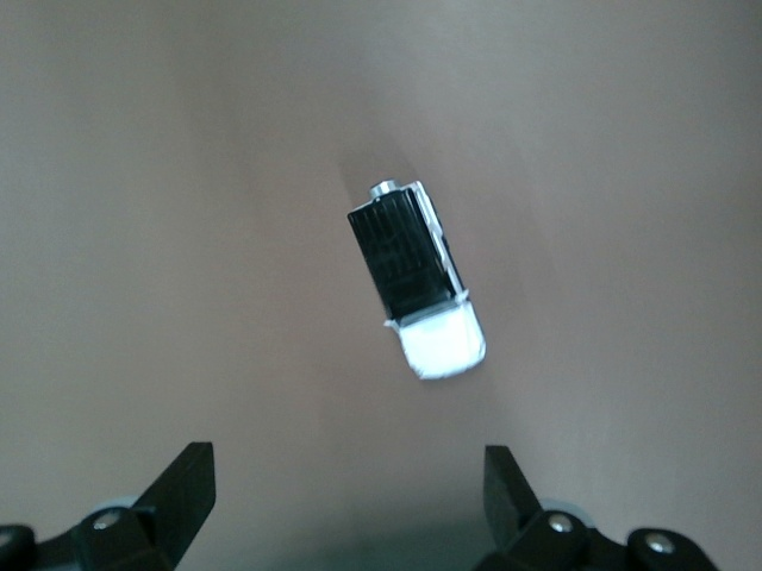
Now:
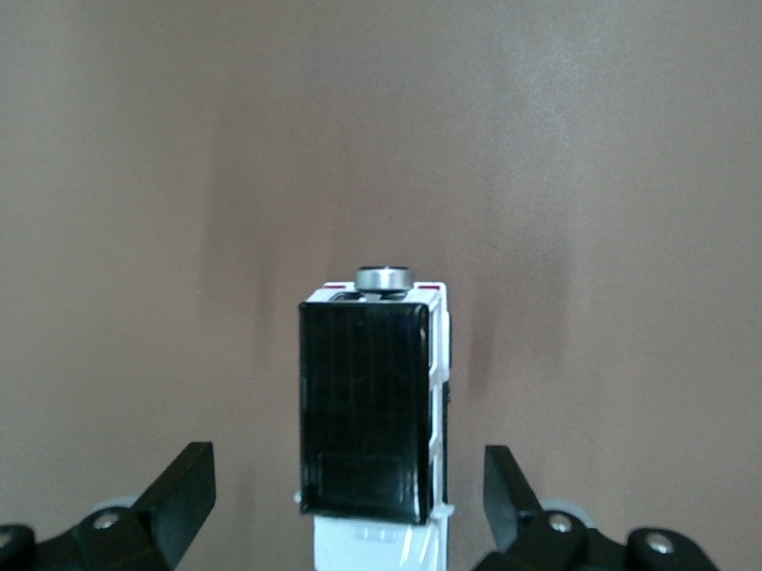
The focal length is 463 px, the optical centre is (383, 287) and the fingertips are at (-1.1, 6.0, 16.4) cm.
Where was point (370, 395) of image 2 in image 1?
[399, 245]
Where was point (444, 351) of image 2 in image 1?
[432, 214]
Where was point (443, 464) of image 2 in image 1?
[456, 274]
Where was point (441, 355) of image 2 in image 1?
[430, 216]
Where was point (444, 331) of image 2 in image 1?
[428, 204]
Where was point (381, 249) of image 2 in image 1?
[376, 177]
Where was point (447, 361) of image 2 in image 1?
[433, 222]
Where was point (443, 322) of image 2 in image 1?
[426, 200]
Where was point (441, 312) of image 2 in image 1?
[422, 194]
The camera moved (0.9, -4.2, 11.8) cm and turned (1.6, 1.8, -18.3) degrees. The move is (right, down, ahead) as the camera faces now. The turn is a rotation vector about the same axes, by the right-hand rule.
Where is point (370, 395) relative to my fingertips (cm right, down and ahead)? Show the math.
Same point in image 1: (399, 245)
Lens distortion: small
Corrected for the turn = (399, 245) rotated by (-1.6, -1.8, 18.3) degrees = (395, 263)
Shift in y = 263 − 395 = -132 px
Pixels from centre = 263 − 287 = -24 px
Depth = (focal length × move down − pixels from centre × move ahead) / shift = (463 × (-4.2) − (-24) × 11.8) / (-132) = (-1944.6 − (-283.2)) / (-132) = -1661.4 / (-132) = 12.6 cm
Right of the camera = (x − centre x) × depth / focal length = (370 − 383) × 12.6 / 463 = -0.4 cm
Down from the camera = (y − centre y) × depth / focal length = (395 − 287) × 12.6 / 463 = 2.9 cm
Offset = (right, down, depth) − fingertips = (-0.4, 2.9, 12.6) − (-1.1, 6.0, 16.4) = (0.7, -3.1, -3.8) cm
If I closed now, would that point be between the fingertips? no
